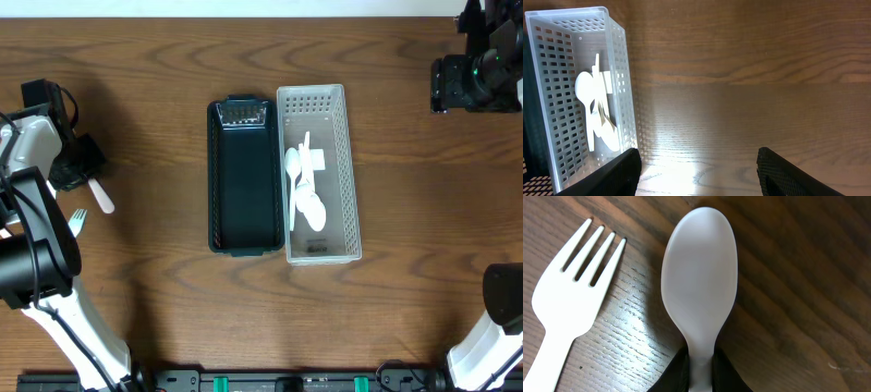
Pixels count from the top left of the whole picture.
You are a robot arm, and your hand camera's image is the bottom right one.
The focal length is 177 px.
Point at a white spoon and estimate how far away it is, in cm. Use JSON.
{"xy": [698, 277], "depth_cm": 7.8}
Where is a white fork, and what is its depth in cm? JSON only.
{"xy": [572, 298], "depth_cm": 8.2}
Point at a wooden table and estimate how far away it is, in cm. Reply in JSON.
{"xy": [795, 294], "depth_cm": 8.8}
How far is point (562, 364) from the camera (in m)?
0.10
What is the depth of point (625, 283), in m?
0.09
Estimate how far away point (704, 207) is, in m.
0.07
